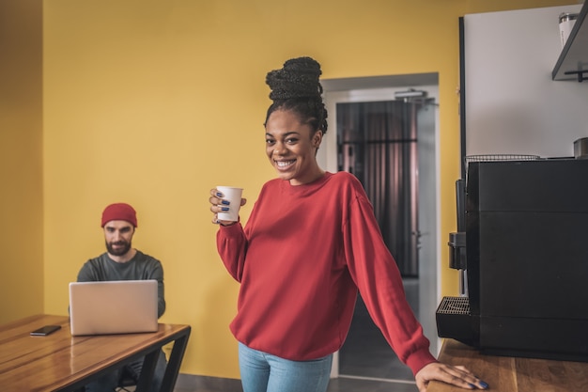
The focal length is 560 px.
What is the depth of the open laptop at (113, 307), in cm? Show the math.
Opposite edges: (69, 309), (157, 306)
True size ≈ 36.0 cm
Size in pixels = √((157 − 69)² + (309 − 306)²) = 88 px
Depth = focal length × true size ÷ size in pixels = 560 × 36.0 ÷ 88 = 229.1 cm
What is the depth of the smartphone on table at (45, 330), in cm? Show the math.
Opposite edges: (30, 335), (60, 325)
True size ≈ 13.4 cm
Size in pixels = √((60 − 30)² + (335 − 325)²) = 32 px
Depth = focal length × true size ÷ size in pixels = 560 × 13.4 ÷ 32 = 234.5 cm
